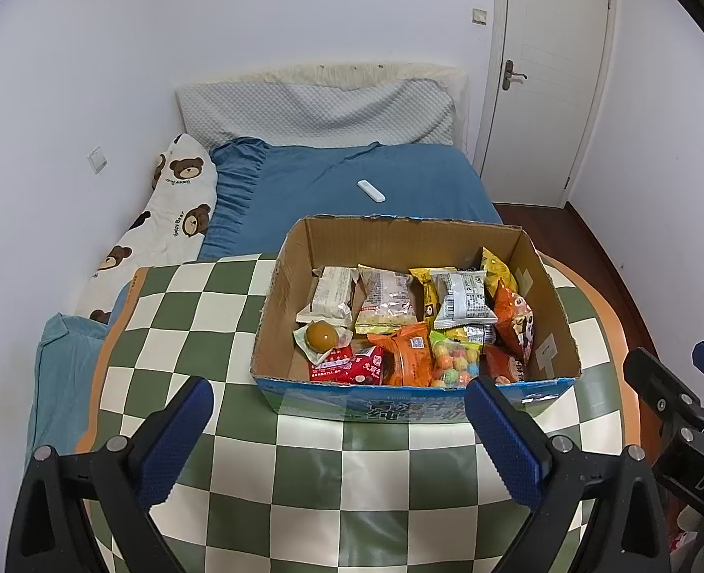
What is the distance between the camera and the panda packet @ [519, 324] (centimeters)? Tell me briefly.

Close to 32.9 cm.

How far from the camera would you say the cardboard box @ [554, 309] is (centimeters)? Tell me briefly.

I'd estimate 31.4 cm.

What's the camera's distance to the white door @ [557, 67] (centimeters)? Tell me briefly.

112.8 cm, roughly.

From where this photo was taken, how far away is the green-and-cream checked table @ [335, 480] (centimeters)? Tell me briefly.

Around 29.6 cm.

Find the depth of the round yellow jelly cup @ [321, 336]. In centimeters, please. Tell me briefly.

It's about 36.8 cm away.

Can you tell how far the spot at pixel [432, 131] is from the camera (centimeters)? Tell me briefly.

I'd say 144.4 cm.

